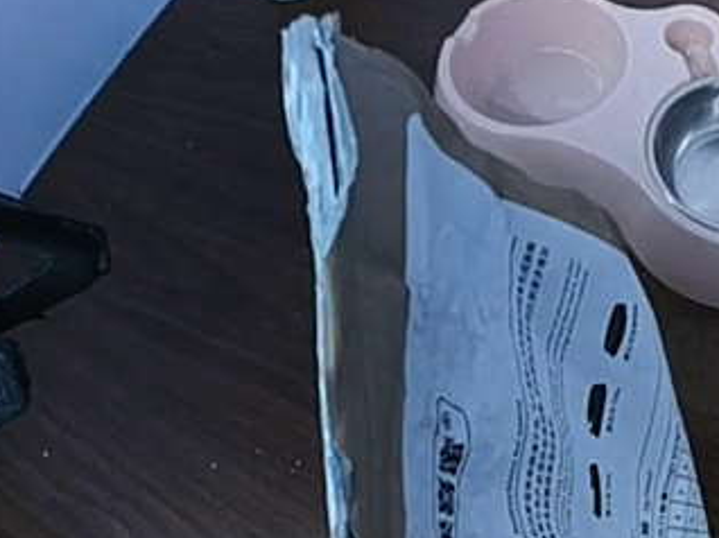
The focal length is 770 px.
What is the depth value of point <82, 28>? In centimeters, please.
71.7
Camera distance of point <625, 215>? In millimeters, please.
448
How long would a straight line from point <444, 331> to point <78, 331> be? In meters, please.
0.457
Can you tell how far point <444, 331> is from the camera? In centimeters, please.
18.1
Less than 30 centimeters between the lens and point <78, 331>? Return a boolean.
false
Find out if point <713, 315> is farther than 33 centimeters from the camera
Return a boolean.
true
